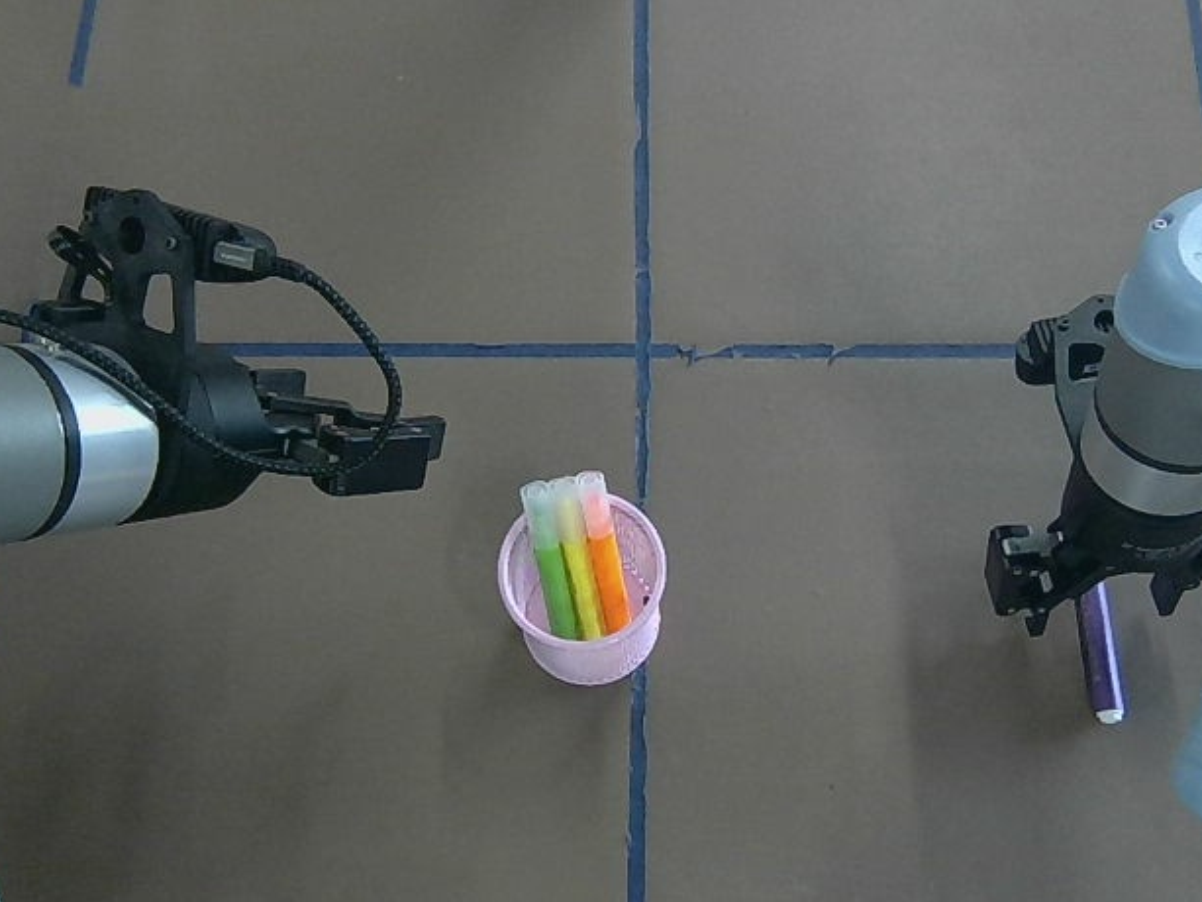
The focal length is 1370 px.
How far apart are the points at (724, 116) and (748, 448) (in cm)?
25.5
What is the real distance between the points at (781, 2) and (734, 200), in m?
0.173
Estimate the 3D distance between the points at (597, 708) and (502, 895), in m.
0.119
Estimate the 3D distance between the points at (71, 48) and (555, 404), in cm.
45.0
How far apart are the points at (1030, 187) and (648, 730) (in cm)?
45.8
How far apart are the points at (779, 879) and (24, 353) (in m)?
0.488
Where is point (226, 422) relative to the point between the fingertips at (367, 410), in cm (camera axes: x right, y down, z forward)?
-2.7, 1.6, -14.2
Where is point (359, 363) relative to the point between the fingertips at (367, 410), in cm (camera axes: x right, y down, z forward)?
-4.2, -4.3, 16.7
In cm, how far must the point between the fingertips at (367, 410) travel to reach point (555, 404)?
19.2
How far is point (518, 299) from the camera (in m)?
0.912
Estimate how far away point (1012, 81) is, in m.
0.977
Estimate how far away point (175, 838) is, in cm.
78.8
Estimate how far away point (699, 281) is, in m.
0.916
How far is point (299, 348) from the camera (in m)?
0.897
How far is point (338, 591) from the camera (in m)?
0.836
